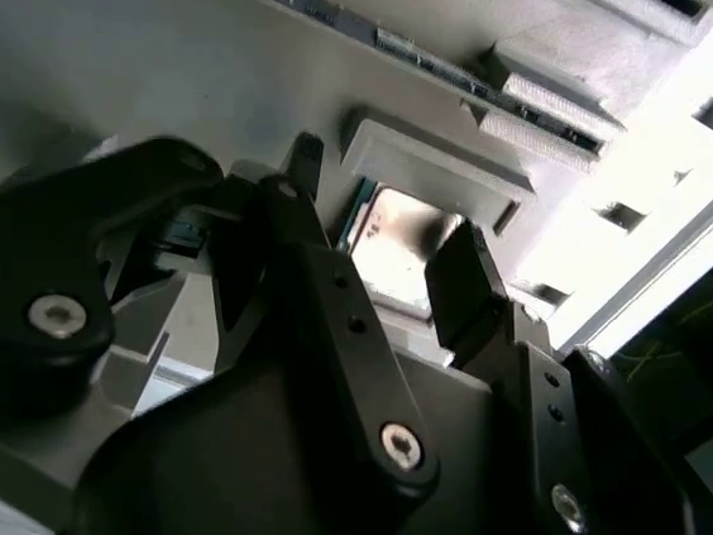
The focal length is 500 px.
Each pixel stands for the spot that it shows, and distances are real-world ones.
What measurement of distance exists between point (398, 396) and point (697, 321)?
4.749ft

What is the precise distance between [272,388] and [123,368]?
5.38 inches

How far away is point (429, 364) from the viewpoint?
0.306ft

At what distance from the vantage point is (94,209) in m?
0.081

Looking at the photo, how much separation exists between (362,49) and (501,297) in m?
0.077

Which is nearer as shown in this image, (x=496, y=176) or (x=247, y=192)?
(x=247, y=192)

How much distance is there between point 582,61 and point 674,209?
0.069m

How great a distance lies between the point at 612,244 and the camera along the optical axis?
180mm

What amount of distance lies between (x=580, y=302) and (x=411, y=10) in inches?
5.02

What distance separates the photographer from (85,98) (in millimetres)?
148

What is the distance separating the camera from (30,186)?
79mm

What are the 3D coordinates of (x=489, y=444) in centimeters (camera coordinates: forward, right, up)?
(8.4, 2.2, -2.9)

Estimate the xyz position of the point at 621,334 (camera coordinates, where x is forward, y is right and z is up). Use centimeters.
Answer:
(20.1, 10.7, -2.7)

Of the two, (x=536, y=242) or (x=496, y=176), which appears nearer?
(x=496, y=176)

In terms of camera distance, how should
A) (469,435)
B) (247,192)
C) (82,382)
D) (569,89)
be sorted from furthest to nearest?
(569,89) > (247,192) > (469,435) > (82,382)

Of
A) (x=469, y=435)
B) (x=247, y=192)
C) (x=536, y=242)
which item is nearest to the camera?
(x=469, y=435)

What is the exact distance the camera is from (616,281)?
0.189 meters

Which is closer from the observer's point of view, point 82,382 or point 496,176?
point 82,382

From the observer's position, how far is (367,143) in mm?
143

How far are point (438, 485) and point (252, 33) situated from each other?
0.123 metres

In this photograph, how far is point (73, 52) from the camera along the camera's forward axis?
14.0 centimetres

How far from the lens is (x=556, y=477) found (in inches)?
2.93

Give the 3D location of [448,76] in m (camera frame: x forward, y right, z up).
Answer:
(0.125, 0.023, 0.048)
